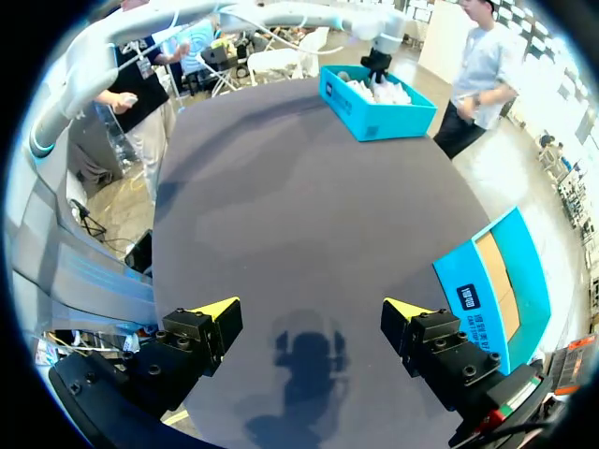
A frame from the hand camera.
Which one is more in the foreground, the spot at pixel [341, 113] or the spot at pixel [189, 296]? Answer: the spot at pixel [189, 296]
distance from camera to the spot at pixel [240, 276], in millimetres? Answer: about 372 millimetres
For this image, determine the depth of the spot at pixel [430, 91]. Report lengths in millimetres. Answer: about 2549 millimetres
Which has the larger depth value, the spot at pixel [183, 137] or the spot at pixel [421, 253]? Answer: the spot at pixel [183, 137]
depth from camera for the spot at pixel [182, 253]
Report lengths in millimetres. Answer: about 385 millimetres
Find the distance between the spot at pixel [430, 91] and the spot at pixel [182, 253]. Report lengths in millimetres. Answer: about 4297 millimetres
